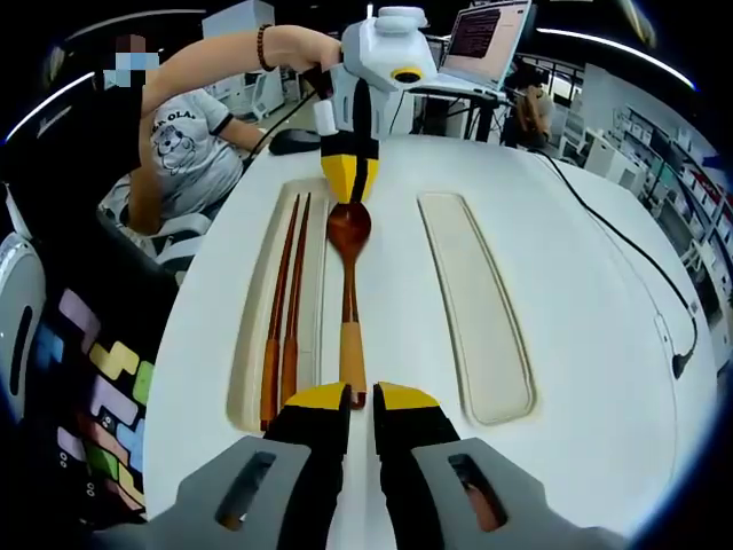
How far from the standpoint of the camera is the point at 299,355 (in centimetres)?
14.7

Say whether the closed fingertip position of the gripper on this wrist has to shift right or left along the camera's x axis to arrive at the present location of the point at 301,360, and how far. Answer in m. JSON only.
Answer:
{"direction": "left", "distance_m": 0.051}

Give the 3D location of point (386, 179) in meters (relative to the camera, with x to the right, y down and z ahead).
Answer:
(0.028, -0.120, 0.285)

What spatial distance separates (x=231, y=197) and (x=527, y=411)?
0.379 metres

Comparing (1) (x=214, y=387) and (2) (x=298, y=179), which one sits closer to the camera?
(1) (x=214, y=387)

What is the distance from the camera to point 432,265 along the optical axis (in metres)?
0.195

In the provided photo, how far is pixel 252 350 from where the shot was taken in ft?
0.486

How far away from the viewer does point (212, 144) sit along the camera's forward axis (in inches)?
20.19

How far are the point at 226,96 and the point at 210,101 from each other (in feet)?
8.001

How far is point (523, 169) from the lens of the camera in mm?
340

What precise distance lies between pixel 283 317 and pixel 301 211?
0.414 ft

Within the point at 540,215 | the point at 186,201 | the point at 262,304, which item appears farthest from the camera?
the point at 186,201

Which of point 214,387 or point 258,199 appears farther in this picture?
point 258,199

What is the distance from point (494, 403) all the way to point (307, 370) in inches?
4.80

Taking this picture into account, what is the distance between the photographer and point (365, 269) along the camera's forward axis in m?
0.193

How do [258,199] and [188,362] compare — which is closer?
[188,362]

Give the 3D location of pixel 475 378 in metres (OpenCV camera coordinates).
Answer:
(0.072, 0.067, 0.134)

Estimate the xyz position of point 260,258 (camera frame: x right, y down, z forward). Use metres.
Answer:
(-0.093, -0.015, 0.203)

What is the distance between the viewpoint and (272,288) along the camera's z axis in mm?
182

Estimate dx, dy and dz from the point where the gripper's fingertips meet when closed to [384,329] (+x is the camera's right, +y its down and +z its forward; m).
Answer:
(0.002, -0.019, 0.032)

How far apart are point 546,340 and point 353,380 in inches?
5.95

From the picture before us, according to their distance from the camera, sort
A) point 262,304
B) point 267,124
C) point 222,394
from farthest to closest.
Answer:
point 267,124, point 262,304, point 222,394

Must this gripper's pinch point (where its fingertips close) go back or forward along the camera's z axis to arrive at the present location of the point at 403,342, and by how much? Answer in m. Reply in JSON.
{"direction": "forward", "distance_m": 0.026}

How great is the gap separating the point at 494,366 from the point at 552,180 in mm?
406

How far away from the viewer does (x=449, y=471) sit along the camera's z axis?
0.050m

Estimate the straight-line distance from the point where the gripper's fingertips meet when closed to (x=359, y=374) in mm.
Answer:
17

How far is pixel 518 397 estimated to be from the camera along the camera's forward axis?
0.121m
